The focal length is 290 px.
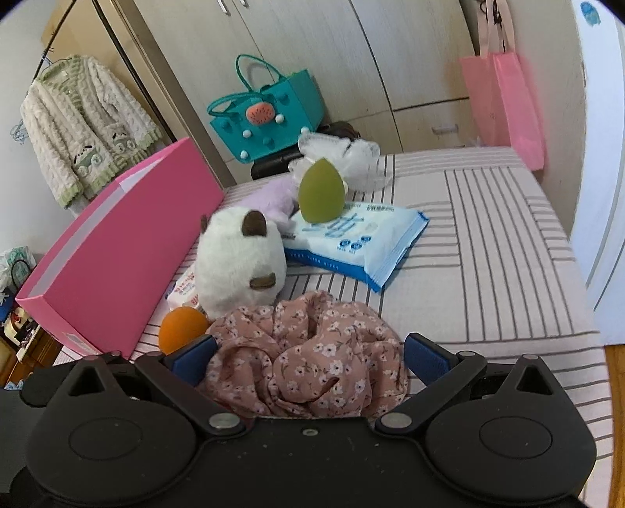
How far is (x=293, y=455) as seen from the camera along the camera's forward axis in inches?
1.80

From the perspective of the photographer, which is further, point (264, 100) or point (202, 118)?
point (202, 118)

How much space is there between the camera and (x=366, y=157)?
24.7 centimetres

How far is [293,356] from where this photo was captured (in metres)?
0.124

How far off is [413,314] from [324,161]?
0.137m

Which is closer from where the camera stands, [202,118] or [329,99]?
[329,99]

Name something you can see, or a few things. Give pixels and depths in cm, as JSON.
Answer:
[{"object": "white plush", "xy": [239, 266], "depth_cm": 18.3}, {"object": "teal bag", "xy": [269, 114], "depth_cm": 75.5}, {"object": "open pink box", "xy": [117, 249], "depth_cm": 24.5}, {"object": "pink floral scrunchie", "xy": [309, 352], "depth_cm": 12.5}, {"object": "green sponge", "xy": [320, 192], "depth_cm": 23.2}, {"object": "blue wipes pack", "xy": [351, 238], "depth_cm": 20.9}]

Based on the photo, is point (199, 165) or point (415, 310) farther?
point (199, 165)

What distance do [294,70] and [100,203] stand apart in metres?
0.769

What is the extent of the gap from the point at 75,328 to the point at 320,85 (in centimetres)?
97.8

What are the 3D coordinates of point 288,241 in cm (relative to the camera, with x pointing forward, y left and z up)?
(23.7, 1.8, 2.5)

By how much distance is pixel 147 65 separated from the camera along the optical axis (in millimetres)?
896

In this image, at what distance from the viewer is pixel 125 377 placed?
0.071 m

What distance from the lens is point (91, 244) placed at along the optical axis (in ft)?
0.712

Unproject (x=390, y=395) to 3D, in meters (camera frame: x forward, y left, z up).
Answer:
(0.134, -0.041, -0.062)

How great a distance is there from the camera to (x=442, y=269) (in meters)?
0.185

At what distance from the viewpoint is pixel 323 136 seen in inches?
10.30

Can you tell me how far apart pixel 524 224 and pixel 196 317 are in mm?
259
